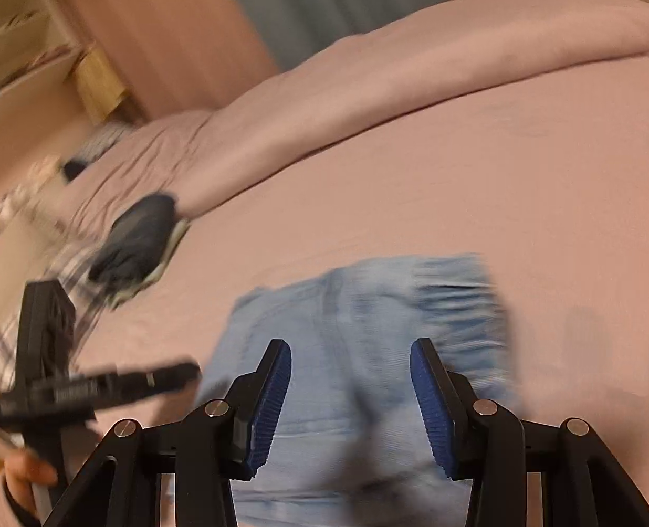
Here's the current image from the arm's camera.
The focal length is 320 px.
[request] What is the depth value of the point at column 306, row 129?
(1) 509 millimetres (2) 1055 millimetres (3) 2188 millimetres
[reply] (1)
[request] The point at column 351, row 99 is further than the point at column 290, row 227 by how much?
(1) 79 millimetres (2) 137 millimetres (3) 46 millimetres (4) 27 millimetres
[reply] (1)
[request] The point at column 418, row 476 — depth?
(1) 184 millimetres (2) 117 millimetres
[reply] (2)
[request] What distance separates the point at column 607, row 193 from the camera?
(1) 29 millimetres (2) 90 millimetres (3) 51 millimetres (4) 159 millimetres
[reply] (4)
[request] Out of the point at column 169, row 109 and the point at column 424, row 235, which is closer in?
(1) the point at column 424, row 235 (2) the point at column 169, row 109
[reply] (1)
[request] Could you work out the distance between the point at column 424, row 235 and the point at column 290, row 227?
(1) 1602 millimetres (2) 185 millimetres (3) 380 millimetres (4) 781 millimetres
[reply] (2)
